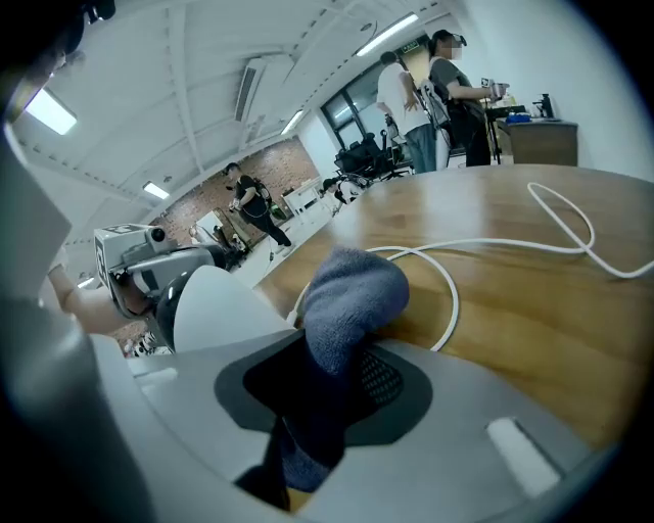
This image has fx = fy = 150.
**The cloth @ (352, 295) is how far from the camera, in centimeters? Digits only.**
8.2

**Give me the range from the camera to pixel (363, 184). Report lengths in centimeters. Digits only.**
223.7

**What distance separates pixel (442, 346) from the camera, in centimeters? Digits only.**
7.8

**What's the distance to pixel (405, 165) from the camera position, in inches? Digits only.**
109.4

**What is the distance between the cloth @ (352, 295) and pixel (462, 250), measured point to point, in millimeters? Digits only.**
126

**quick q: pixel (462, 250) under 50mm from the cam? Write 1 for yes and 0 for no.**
0

